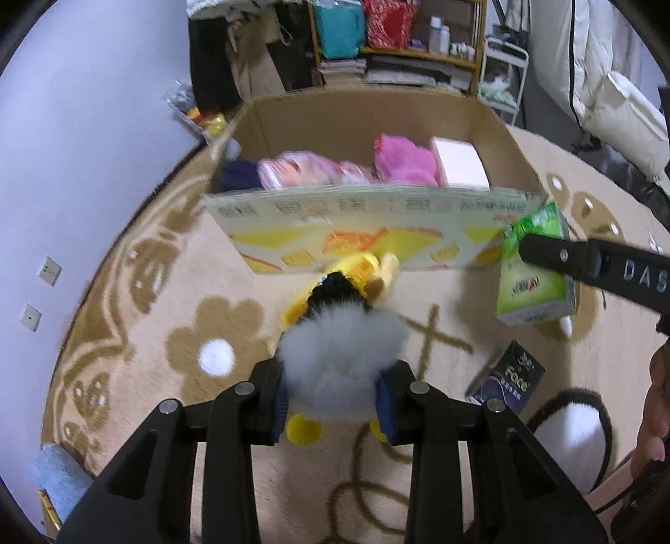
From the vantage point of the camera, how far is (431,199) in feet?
0.476

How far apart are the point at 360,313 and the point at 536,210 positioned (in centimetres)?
15.8

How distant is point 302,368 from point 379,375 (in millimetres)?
28

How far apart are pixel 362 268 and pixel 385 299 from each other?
2.36 inches

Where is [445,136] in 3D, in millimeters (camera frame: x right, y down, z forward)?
(128, -153, 240)

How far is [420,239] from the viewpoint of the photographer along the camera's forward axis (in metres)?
0.188

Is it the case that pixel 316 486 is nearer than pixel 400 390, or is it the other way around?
pixel 400 390

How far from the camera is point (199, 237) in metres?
0.278

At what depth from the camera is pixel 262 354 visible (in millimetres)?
205

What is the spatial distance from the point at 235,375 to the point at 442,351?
0.174 m

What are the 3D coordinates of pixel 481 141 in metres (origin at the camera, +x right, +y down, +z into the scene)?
(0.160, -0.140, 0.214)

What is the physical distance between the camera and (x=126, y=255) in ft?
0.922

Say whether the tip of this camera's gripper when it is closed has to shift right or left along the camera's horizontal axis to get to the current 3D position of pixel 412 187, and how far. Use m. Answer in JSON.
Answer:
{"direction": "right", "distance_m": 0.046}

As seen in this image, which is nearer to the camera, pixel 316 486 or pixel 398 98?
pixel 316 486

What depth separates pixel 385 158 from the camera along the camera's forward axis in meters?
0.231

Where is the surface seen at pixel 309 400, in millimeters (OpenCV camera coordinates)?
(-8, 47, 87)

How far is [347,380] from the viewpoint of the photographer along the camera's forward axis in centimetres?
8.8

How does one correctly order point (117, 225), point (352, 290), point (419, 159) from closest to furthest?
1. point (352, 290)
2. point (419, 159)
3. point (117, 225)

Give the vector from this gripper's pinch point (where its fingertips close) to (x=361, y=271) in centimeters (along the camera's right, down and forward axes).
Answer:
(2.1, -3.6, 4.5)

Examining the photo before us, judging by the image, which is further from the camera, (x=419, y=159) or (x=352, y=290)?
(x=419, y=159)

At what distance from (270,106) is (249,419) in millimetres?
263

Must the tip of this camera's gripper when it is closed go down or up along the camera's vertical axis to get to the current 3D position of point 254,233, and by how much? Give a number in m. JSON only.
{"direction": "up", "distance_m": 0.063}

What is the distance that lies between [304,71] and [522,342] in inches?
49.81

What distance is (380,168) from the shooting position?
0.241 meters

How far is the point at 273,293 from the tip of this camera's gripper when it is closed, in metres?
0.118

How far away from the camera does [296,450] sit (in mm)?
163

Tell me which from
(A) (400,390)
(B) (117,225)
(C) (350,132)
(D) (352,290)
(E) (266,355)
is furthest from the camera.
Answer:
(B) (117,225)
